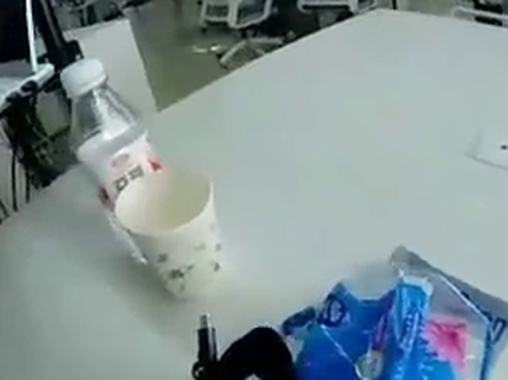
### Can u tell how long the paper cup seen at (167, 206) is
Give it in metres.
0.092 m

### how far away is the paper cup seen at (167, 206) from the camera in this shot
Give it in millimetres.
281 mm

